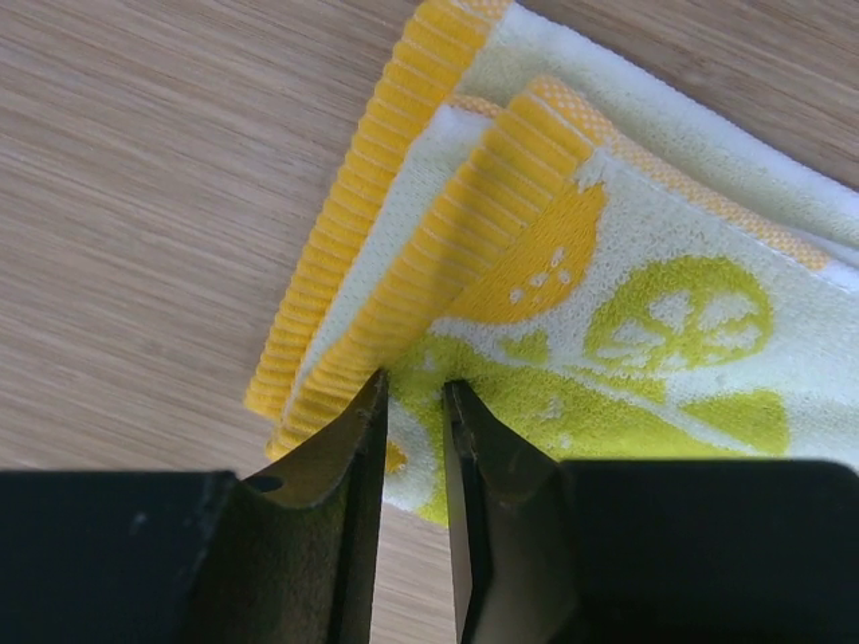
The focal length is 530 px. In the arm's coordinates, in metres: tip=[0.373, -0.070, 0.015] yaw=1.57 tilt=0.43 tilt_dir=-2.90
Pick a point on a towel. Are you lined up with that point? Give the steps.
Towel: pixel (544, 228)
Spot straight below the gripper: (419, 386)
Gap right in the image ≈ 0.030 m
Gap up in the image ≈ 0.048 m
Image right, in the arm's axes = (cos(yaw), sin(yaw)) = (cos(1.57), sin(1.57)) = (0.001, 1.000)
Image up, in the arm's axes = (-sin(yaw), cos(yaw)) = (-1.000, 0.001)
Move = gap right × image right + gap up × image up = 0.030 × (0.001, 1.000) + 0.048 × (-1.000, 0.001) = (-0.048, 0.030) m
Goal = tip + move = (0.373, -0.070) + (-0.048, 0.030) = (0.325, -0.040) m
Length of the move = √((-0.048)² + 0.030²) = 0.057 m
Lined up (within 0.02 m)? 0.057 ≥ 0.02, so no
